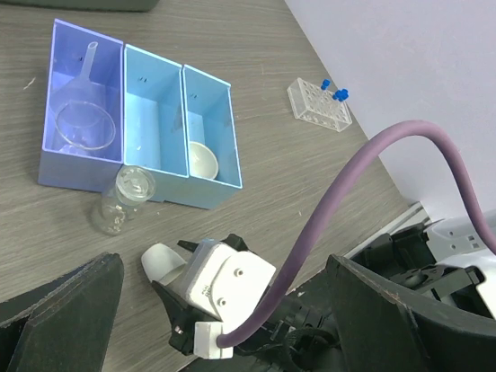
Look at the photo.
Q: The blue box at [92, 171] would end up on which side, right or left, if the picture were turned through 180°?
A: right
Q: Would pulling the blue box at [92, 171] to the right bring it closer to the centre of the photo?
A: yes
